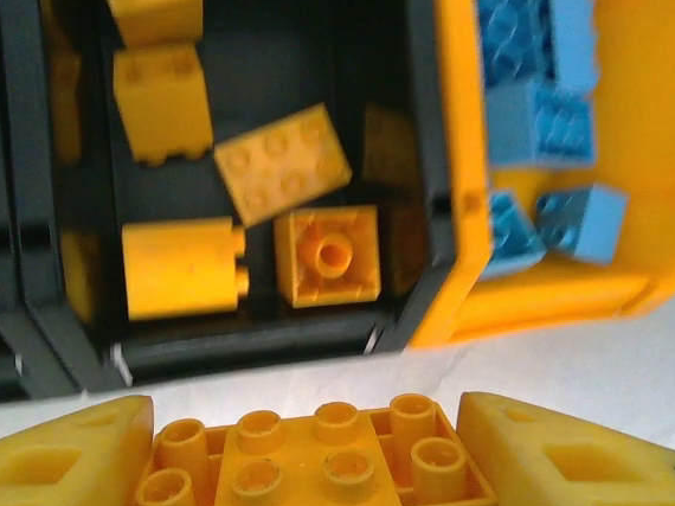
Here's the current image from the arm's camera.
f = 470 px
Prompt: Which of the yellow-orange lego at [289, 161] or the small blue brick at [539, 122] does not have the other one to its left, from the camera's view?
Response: the yellow-orange lego

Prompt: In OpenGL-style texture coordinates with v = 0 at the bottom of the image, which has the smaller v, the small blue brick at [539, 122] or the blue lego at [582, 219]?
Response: the blue lego

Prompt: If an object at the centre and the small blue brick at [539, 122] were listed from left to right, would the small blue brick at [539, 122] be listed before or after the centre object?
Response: after

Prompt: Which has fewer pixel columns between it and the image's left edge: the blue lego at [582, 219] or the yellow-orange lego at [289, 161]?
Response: the yellow-orange lego

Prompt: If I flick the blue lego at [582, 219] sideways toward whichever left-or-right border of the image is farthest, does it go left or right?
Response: left

